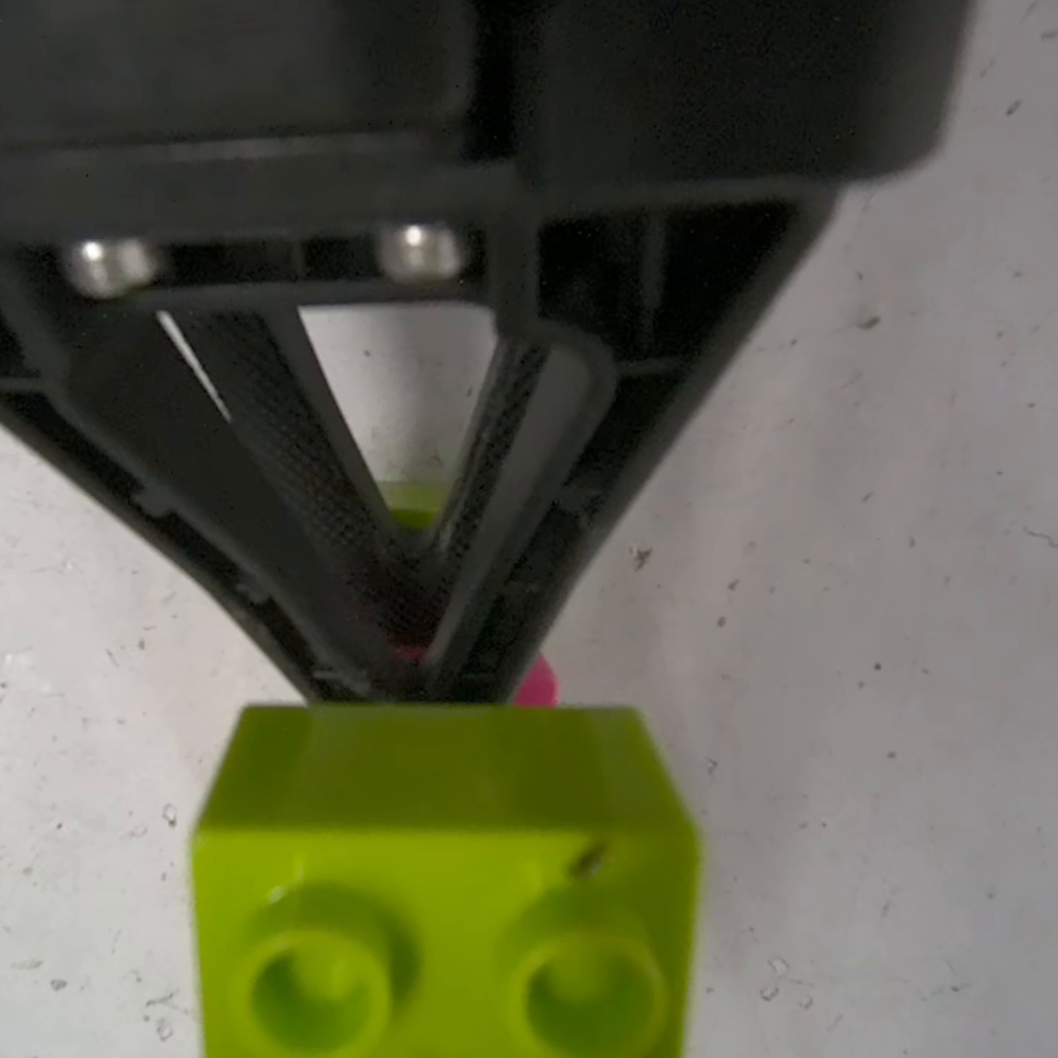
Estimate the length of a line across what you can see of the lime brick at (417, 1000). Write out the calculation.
Real span ≈ 3.2 cm
Opposite edges: (201, 998), (684, 1004)
Apparent span = sqrt((684 - 201)^2 + (1004 - 998)^2) = 483 px
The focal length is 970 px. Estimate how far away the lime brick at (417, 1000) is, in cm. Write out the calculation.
Distance from the camera = focal length * real span / apparent span = 970 * 3.2 / 483 = 6.4 cm
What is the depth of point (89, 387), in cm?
7.3
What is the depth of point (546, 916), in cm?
6.2
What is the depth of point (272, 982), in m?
0.06
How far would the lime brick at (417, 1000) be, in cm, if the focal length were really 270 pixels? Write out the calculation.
Distance from the camera = focal length * real span / apparent span = 270 * 3.2 / 483 = 1.8 cm
